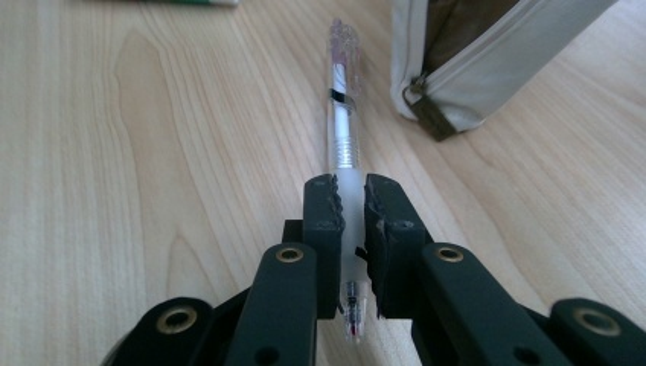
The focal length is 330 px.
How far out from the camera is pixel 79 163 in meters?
0.138

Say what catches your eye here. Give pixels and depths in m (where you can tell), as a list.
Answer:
- white zip pouch [471, 69]: 0.116 m
- clear plastic pen [343, 115]

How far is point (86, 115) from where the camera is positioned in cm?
15.1

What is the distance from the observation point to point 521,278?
0.117m

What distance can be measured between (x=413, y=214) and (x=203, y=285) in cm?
7.7

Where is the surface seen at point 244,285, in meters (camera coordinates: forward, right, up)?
(0.114, -0.027, -0.036)

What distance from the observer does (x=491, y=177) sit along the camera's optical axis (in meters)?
0.138

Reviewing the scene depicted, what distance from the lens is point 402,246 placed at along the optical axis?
0.243ft

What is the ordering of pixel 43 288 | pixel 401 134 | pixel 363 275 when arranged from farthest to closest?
pixel 401 134 > pixel 43 288 > pixel 363 275

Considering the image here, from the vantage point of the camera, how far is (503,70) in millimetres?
114

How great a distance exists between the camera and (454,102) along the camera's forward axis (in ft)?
0.434

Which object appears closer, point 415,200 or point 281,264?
point 281,264

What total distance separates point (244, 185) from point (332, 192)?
54 mm

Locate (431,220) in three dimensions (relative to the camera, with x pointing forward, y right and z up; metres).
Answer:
(0.128, 0.042, -0.015)

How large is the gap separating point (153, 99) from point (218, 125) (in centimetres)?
3.7

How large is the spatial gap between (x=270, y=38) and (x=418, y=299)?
15.6 cm

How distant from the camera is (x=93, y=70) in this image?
6.50 inches

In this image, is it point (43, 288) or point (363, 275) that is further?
point (43, 288)
